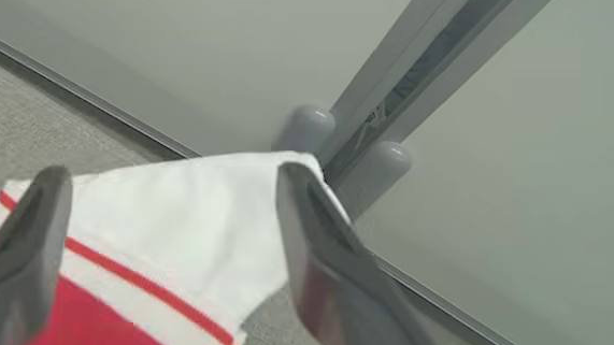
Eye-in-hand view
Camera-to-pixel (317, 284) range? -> approx. 3.4 inches
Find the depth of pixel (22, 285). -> approx. 2.9 inches
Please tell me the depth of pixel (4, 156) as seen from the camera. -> approx. 9.0 inches
